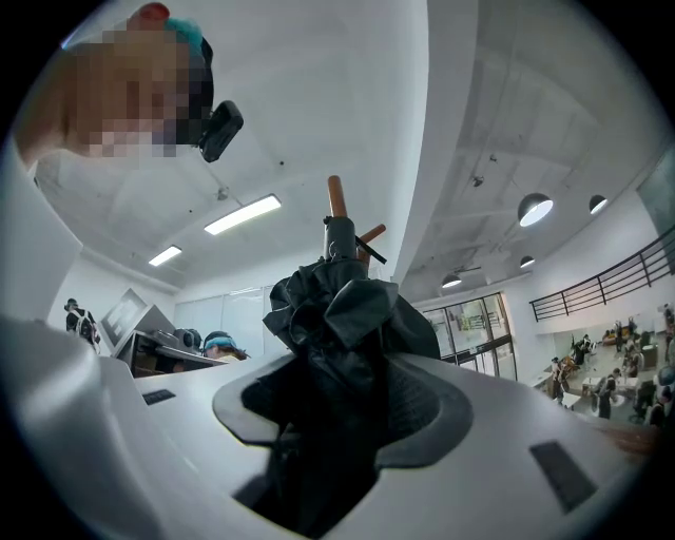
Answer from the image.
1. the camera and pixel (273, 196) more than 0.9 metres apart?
Yep
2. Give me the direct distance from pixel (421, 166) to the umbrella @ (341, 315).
1.1 metres
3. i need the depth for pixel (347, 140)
1.9 metres
